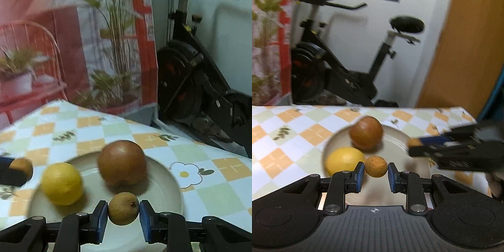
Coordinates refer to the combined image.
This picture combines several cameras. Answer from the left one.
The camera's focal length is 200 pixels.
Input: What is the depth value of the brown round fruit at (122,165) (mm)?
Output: Depth: 244mm.
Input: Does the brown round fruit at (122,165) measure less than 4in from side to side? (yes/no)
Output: Yes
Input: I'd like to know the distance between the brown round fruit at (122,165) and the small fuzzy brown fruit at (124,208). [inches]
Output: It comes to 4.6in.
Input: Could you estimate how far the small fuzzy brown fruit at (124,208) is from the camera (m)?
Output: Roughly 0.128m from the viewpoint.
